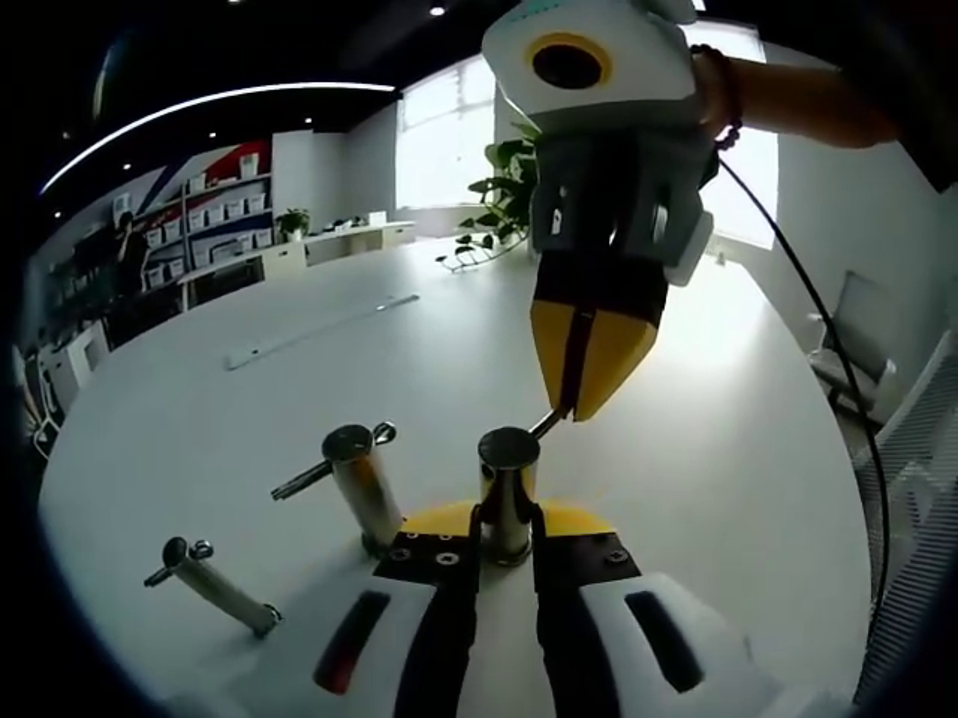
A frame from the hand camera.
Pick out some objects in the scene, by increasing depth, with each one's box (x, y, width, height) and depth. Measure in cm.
- green potted plant: [436, 124, 104, 147]; 68.3 cm
- green potted plant: [277, 208, 33, 34]; 243.2 cm
- white container: [247, 193, 18, 21]; 325.5 cm

